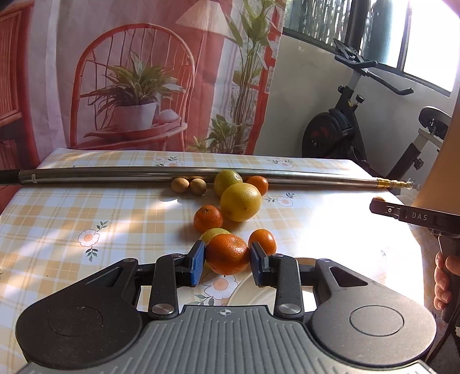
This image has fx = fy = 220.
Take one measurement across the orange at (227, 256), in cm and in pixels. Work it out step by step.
Actual size ~ 2.8 cm
Edge pixels: (227, 234), (227, 275)
Apparent size = 275 - 234 = 41 px
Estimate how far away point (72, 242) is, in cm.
22.1
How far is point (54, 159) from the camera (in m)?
0.375
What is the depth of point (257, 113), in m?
1.020
